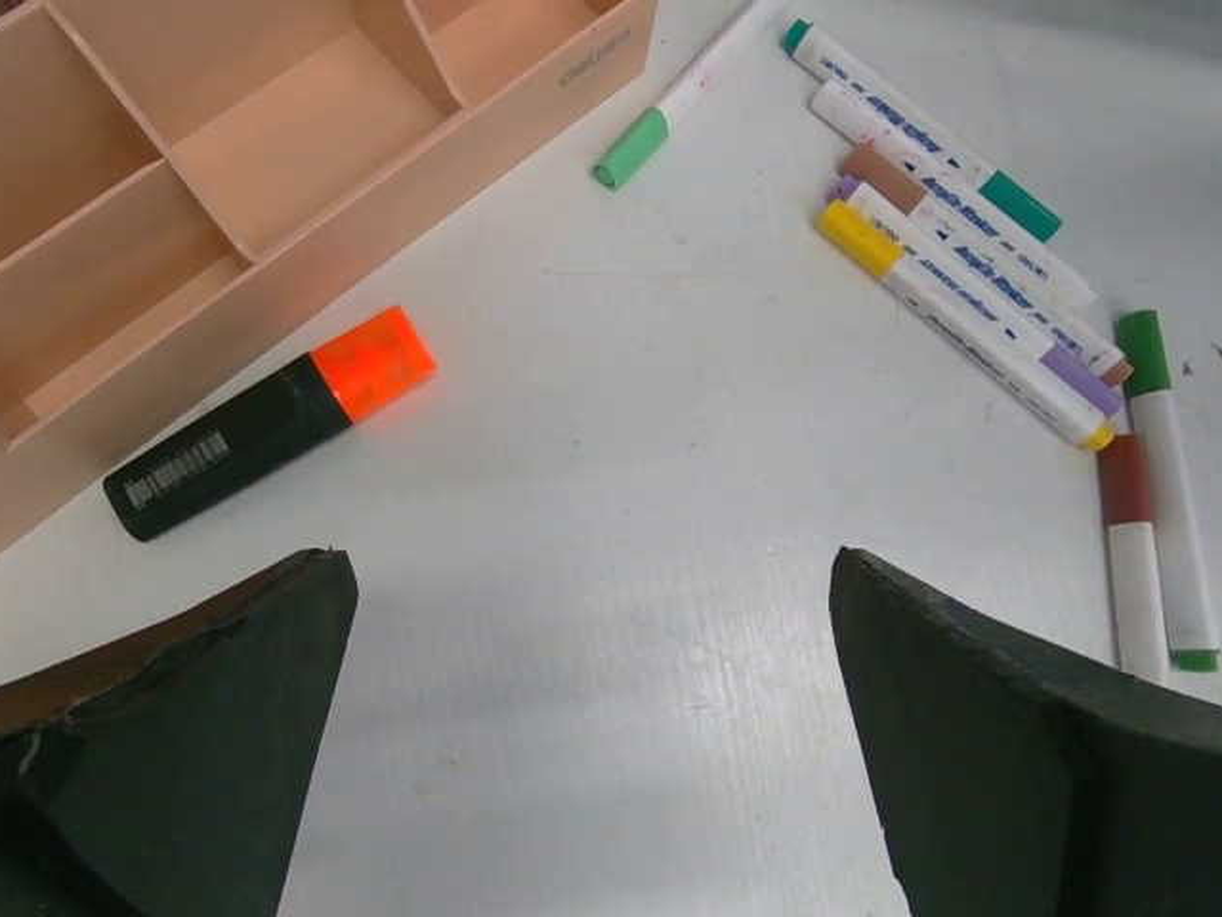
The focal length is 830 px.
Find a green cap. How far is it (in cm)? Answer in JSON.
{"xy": [642, 138], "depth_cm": 29.0}
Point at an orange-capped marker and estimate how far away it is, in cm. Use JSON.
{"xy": [350, 377], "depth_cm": 25.7}
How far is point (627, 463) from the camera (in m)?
0.271
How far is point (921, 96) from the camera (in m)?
0.314
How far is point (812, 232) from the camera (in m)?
0.296
